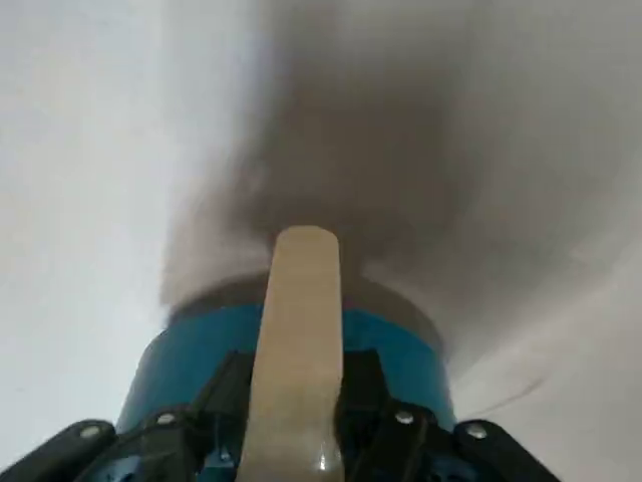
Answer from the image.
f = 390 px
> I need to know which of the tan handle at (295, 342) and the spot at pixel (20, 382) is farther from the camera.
the spot at pixel (20, 382)
